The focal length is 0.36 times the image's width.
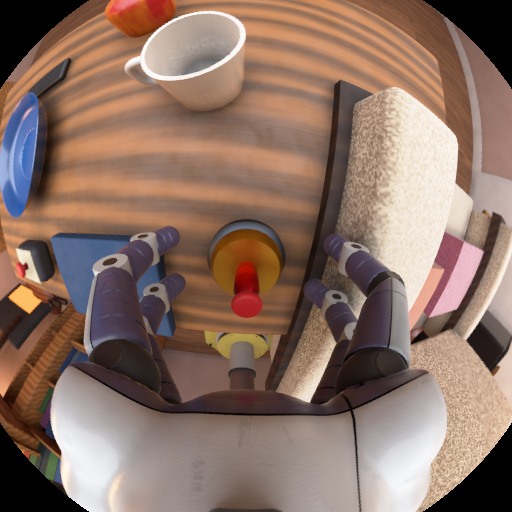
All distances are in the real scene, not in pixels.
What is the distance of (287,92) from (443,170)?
0.678 ft

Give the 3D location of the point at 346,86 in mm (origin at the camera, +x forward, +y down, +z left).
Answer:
(140, -211, -113)

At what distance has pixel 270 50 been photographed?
13.0 centimetres

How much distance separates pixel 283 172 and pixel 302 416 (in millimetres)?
227

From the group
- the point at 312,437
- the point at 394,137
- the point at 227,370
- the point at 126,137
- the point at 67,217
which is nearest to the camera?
the point at 312,437

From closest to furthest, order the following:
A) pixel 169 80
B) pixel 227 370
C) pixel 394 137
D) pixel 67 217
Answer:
pixel 169 80
pixel 394 137
pixel 67 217
pixel 227 370

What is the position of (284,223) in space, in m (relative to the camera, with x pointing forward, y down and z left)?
(0.236, -0.043, -0.037)

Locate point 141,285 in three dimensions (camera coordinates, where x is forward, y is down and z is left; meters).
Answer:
(0.234, 0.044, 0.170)

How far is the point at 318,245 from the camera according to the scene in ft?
0.755

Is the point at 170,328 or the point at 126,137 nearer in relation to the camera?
the point at 126,137

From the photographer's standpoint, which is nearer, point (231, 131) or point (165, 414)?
point (165, 414)

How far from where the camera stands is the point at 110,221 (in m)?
0.217

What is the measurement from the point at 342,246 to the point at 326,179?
99 millimetres

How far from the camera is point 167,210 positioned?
220mm

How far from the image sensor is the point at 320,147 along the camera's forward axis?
0.195 m

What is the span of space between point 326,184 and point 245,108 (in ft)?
0.454

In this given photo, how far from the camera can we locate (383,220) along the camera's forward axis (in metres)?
0.140

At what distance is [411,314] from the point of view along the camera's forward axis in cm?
36.5

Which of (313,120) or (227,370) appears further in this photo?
(227,370)

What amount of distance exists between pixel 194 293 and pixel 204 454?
0.901 feet

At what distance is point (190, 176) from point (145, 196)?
0.231 ft

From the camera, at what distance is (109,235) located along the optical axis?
0.218m

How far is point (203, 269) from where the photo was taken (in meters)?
0.259
